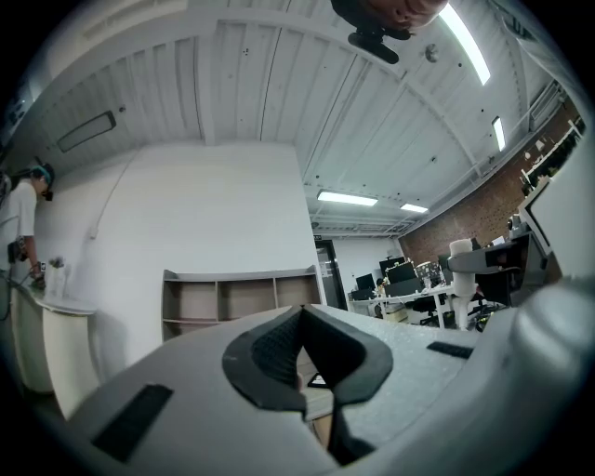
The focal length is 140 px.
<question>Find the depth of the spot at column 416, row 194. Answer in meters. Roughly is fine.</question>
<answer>3.04 meters</answer>
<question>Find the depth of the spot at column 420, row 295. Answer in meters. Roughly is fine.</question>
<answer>1.74 meters</answer>
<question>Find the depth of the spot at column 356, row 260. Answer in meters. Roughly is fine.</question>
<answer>4.25 meters</answer>
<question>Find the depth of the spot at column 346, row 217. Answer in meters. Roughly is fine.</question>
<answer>3.34 meters</answer>
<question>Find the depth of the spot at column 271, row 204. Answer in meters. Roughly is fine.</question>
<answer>1.11 meters</answer>
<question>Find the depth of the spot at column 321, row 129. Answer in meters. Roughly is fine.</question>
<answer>1.49 meters</answer>
